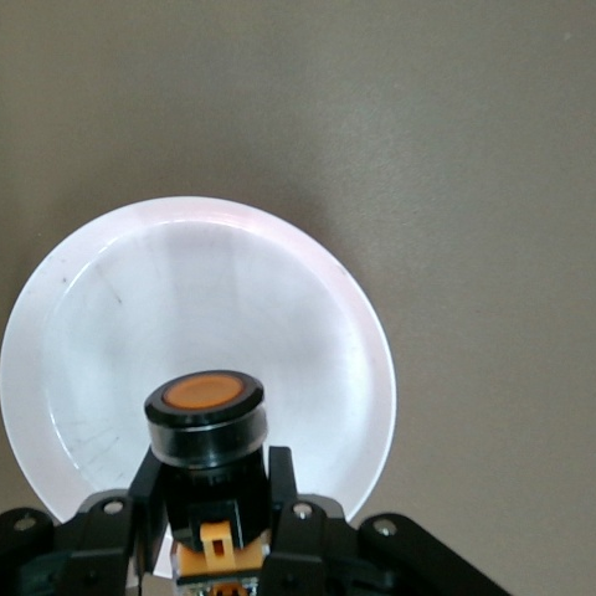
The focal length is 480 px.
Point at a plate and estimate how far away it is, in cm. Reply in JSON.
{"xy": [168, 288], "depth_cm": 22.9}
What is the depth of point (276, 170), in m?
0.22
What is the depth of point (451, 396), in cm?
23.0
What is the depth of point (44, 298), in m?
0.23
